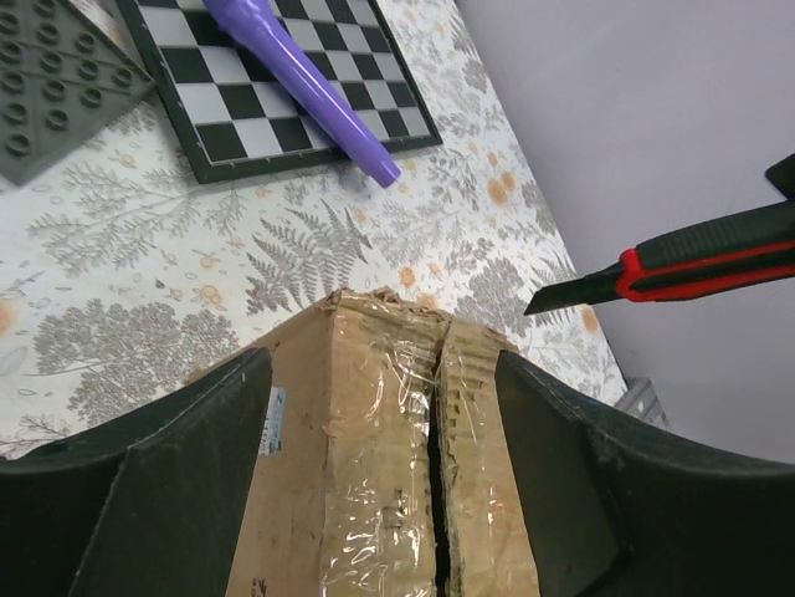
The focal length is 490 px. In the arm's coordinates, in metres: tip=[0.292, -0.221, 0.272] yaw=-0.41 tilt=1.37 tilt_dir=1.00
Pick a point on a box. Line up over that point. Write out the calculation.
Box: at (385, 494)
Going straight down, the gripper lands at: (318, 387)
Offset right in the picture: about 0.029 m
Offset up in the picture: about -0.036 m
Picture right, in the arm's axes = (cos(yaw), sin(yaw)) = (cos(-0.41), sin(-0.41)) = (0.917, -0.399)
Picture up, in the arm's axes = (-sin(yaw), cos(yaw)) = (0.399, 0.917)
Move = offset right * picture right + offset up * picture up = 0.029 * (0.917, -0.399) + (-0.036) * (0.399, 0.917) = (0.012, -0.045) m
Target = tip + move = (0.292, -0.221) + (0.012, -0.045) = (0.304, -0.266) m
Distance to move = sqrt(0.012^2 + (-0.045)^2) = 0.047 m
Lined up already (within 0.02 m)? 0.047 >= 0.02, so no
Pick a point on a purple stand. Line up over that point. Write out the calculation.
Purple stand: at (250, 21)
Going straight down, the gripper lands at: (318, 387)
Offset right in the picture: about -0.013 m
Offset up in the picture: about 0.342 m
Picture right, in the arm's axes = (cos(yaw), sin(yaw)) = (cos(-0.41), sin(-0.41)) = (0.917, -0.399)
Picture up, in the arm's axes = (-sin(yaw), cos(yaw)) = (0.399, 0.917)
Move = offset right * picture right + offset up * picture up = -0.013 * (0.917, -0.399) + 0.342 * (0.399, 0.917) = (0.125, 0.319) m
Target = tip + move = (0.292, -0.221) + (0.125, 0.319) = (0.417, 0.098) m
Distance to move = sqrt(0.125^2 + 0.319^2) = 0.343 m
Lined up already (within 0.02 m)? 0.343 >= 0.02, so no
